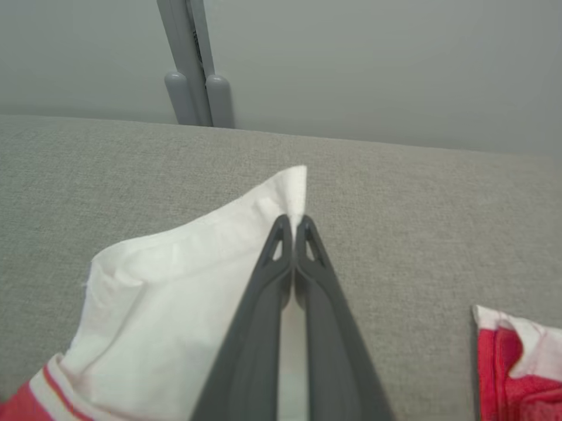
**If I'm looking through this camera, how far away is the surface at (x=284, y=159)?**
24.7 cm.

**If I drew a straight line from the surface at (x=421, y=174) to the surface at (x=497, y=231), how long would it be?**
7.5 cm.

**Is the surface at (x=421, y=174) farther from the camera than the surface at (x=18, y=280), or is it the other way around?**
The surface at (x=421, y=174).

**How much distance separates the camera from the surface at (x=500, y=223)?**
21.9 cm.

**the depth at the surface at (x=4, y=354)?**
14.7 cm.

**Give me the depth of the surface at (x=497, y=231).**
21.3 cm.

